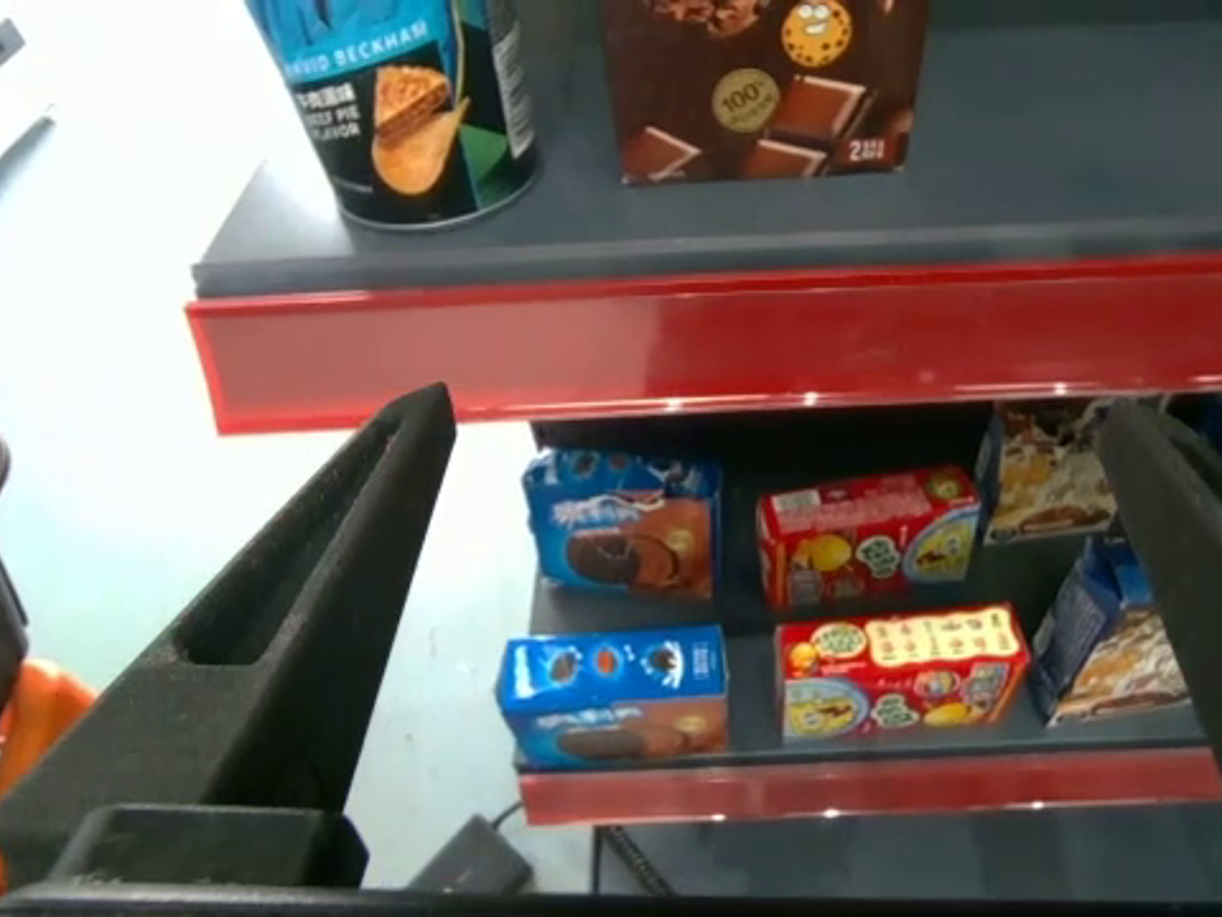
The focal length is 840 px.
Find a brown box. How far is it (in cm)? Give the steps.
Pixel: (765, 87)
Opposite edges: (612, 92), (915, 92)
Size in pixels = 915 - 612 = 303 px
Actual size ~ 8.6 cm
Depth = focal length * actual size / size in pixels = 840 * 8.6 / 303 = 23.8 cm
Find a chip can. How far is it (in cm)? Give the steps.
Pixel: (400, 67)
Opposite edges: (299, 114), (530, 114)
Size in pixels = 530 - 299 = 231 px
Actual size ~ 6.3 cm
Depth = focal length * actual size / size in pixels = 840 * 6.3 / 231 = 22.9 cm
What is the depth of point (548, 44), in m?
0.314
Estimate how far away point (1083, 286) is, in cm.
23.5
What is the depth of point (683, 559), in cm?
60.3
